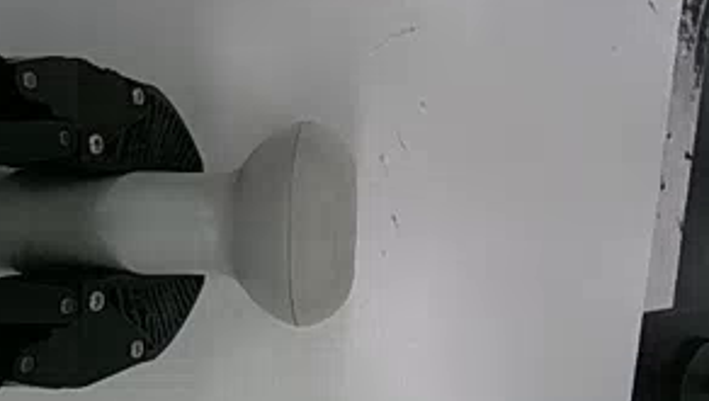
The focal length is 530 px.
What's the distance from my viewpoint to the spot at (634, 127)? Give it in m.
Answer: About 0.335 m
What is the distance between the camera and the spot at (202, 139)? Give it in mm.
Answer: About 209 mm
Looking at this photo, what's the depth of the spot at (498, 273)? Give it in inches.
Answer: About 11.5 in
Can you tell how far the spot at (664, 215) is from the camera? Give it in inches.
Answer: About 64.0 in
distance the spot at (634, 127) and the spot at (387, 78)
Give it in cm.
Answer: About 18.8 cm
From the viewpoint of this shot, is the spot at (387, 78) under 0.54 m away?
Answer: Yes
